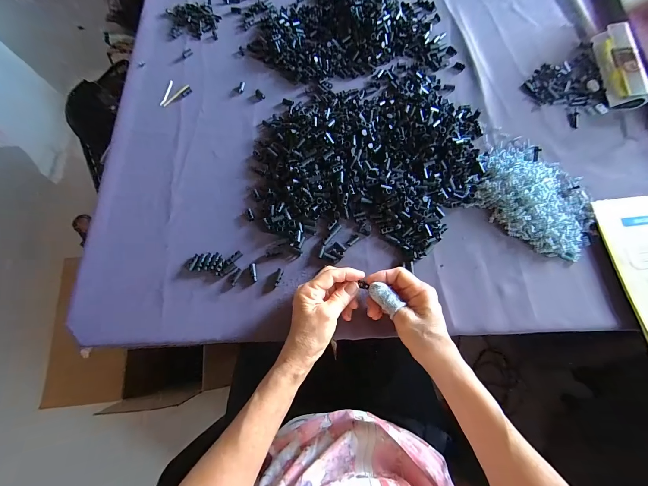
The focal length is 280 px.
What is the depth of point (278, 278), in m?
0.374
